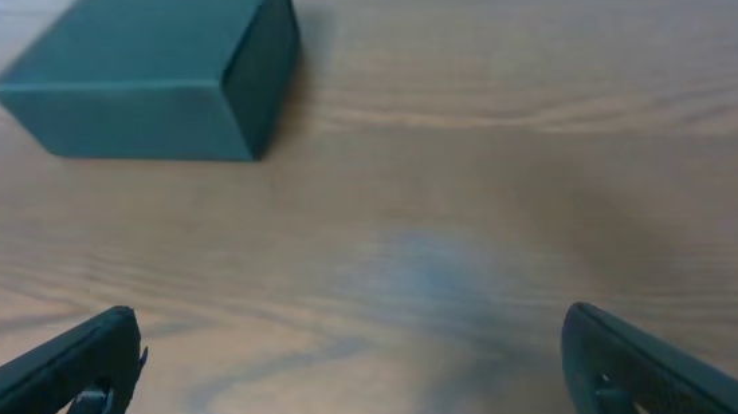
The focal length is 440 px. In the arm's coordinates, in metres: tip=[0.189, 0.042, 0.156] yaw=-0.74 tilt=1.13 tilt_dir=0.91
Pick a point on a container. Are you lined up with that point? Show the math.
Container: pixel (148, 69)
Where the gripper would land if lowered vertically: below the picture
Error right in the picture ≈ -0.153 m
Error up in the picture ≈ 0.226 m
Picture right, in the arm's axes = (cos(yaw), sin(yaw)) = (cos(-0.74), sin(-0.74)) = (0.738, -0.674)
Picture up, in the arm's axes = (-sin(yaw), cos(yaw)) = (0.674, 0.738)
Move = error right * picture right + error up * picture up = -0.153 * (0.738, -0.674) + 0.226 * (0.674, 0.738) = (0.039, 0.270) m
Target = tip + move = (0.189, 0.042) + (0.039, 0.270) = (0.228, 0.312) m
Distance to move = sqrt(0.039^2 + 0.270^2) = 0.273 m
Lined up (within 0.02 m)? 0.273 >= 0.02, so no
